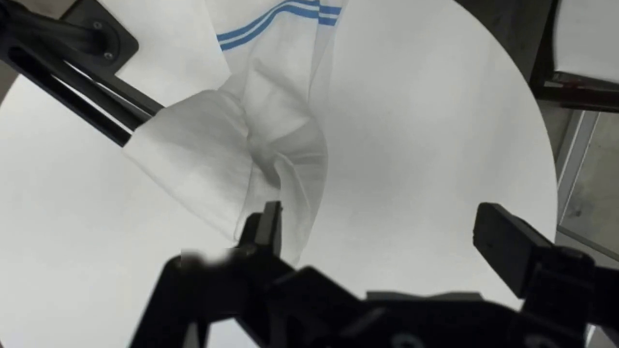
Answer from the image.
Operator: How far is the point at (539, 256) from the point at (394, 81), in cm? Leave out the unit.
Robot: 41.9
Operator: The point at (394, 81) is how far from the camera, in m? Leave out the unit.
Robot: 0.506
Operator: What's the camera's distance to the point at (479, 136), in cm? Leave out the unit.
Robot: 53.8
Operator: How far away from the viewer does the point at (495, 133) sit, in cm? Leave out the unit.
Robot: 54.0
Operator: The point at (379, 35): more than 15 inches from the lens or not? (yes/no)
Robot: Yes
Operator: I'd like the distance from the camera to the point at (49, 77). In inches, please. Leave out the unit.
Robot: 9.7
